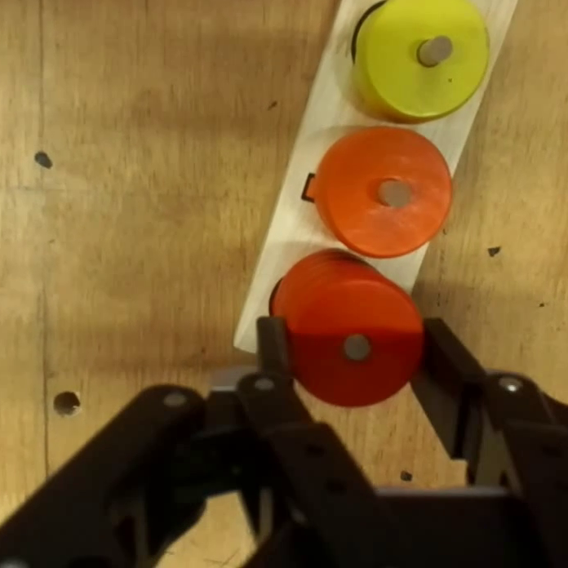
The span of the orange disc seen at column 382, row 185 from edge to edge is 1.5 inches.
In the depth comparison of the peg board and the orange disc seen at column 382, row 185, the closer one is the orange disc.
